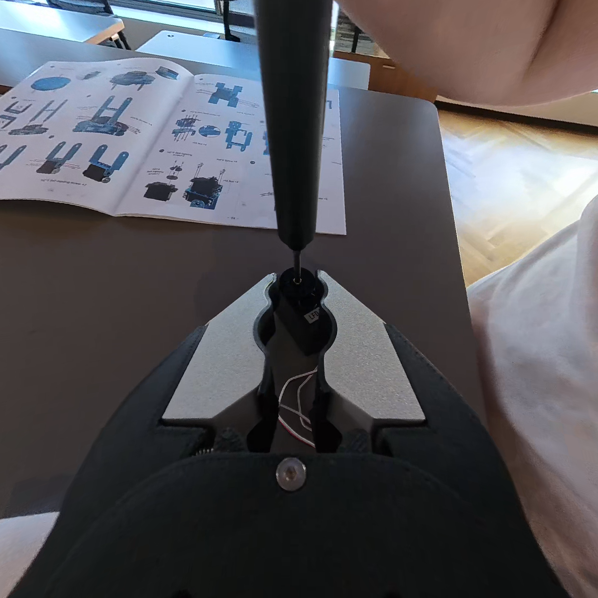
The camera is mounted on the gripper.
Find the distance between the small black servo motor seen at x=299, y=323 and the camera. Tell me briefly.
Somewhere near 14.5 cm.
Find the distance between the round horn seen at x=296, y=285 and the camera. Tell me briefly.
About 14.3 cm from the camera.
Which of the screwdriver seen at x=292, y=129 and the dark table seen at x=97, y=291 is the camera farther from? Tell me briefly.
Probably the dark table.
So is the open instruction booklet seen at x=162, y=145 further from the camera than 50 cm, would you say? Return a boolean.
False
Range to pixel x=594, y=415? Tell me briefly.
12.7 cm from the camera.
